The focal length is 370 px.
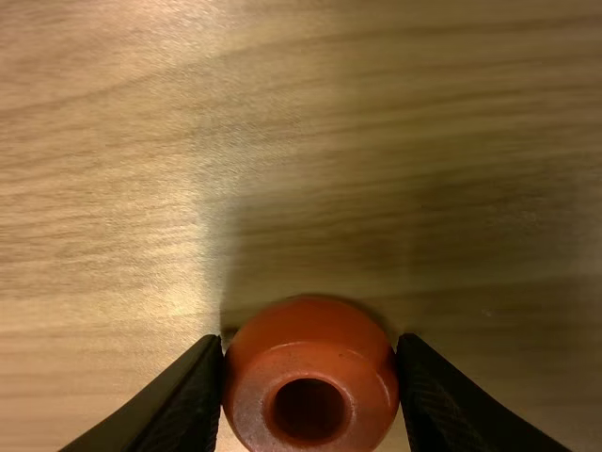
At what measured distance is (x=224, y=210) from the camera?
8.9 centimetres

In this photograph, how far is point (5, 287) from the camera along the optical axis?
97 mm

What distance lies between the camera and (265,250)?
92mm

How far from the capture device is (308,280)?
9.4cm

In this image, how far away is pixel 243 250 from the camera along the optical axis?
0.302ft

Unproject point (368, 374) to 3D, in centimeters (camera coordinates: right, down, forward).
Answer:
(1.4, 3.2, 7.8)

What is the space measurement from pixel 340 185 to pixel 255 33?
0.124 feet

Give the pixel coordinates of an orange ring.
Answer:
(310, 352)

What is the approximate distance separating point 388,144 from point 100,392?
105 millimetres

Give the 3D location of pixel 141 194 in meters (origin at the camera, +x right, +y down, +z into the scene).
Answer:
(-0.039, -0.007, 0.089)

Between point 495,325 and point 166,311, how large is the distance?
0.285 ft

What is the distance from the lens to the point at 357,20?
77 millimetres

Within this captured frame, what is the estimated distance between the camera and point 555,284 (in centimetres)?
9.3

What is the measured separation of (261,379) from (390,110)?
6.5 centimetres

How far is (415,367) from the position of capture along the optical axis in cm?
7.4
